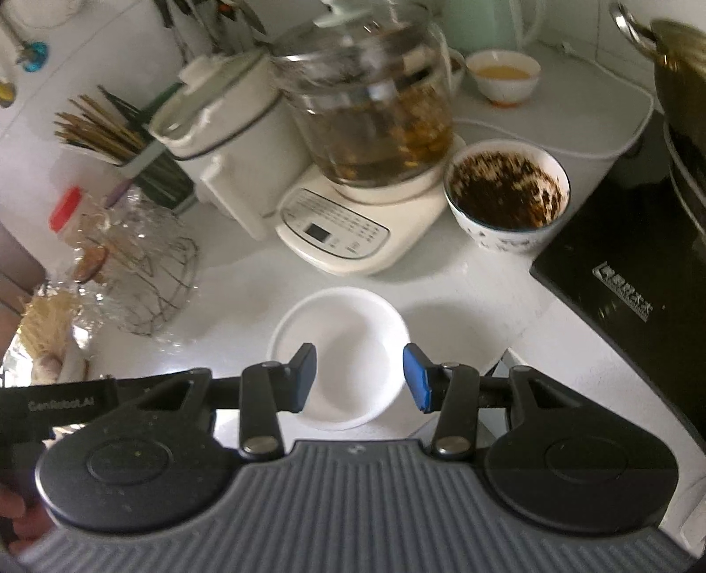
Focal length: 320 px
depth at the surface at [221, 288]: 384 millimeters
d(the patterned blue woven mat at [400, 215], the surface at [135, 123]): Patterned blue woven mat not visible
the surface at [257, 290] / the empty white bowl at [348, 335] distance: 131 millimeters
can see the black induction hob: Yes
